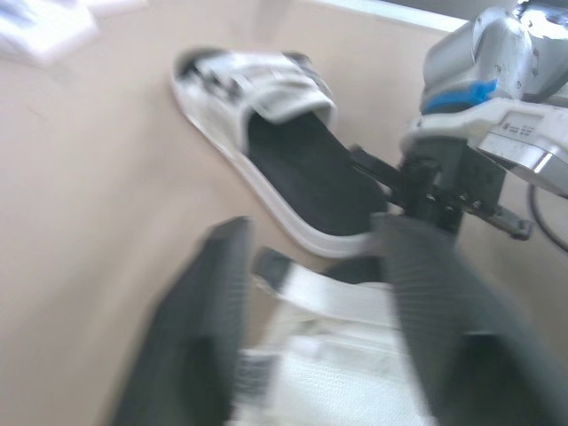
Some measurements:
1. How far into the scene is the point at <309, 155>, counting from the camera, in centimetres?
27.3
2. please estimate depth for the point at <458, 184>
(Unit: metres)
0.203
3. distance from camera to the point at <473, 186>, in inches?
7.9
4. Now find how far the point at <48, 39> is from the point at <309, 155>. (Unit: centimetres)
27.1
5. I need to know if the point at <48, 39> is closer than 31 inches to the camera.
Yes
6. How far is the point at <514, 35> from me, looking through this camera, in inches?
8.2
